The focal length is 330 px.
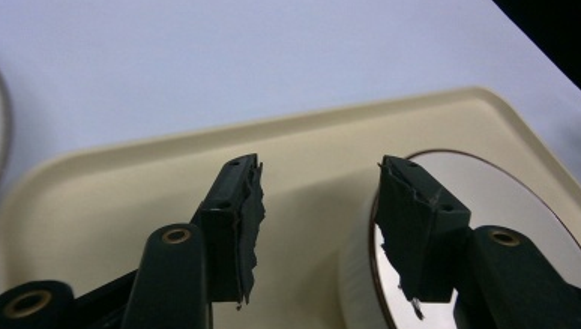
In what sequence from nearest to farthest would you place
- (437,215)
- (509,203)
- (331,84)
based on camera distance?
(437,215) → (509,203) → (331,84)

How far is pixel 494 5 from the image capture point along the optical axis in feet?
1.58

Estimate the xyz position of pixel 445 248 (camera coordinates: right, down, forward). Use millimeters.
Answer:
(36, 20, 76)

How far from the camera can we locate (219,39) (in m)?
0.23

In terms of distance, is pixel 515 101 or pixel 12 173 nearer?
pixel 12 173

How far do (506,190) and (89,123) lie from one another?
21.7 centimetres

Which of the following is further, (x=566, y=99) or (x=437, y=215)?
(x=566, y=99)

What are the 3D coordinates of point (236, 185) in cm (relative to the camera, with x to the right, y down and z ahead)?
(-1.4, 0.6, 8.6)

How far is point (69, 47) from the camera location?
7.34 inches

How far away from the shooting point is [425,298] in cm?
8.0

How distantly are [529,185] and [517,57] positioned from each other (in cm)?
22.3

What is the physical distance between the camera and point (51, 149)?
0.502ft

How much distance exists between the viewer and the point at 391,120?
9.71 inches

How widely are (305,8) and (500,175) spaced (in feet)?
0.71

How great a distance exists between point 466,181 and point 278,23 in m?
0.19

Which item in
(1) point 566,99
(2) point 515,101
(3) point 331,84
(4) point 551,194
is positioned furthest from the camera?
(1) point 566,99

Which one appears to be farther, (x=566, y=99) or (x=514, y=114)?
(x=566, y=99)

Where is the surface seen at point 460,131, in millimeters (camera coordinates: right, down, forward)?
(143, -28, 274)

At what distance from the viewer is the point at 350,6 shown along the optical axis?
326 mm

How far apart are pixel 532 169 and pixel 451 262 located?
0.885ft

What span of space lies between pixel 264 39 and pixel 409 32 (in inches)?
6.87

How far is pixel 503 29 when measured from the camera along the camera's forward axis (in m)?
0.44

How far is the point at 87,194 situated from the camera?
0.15 metres
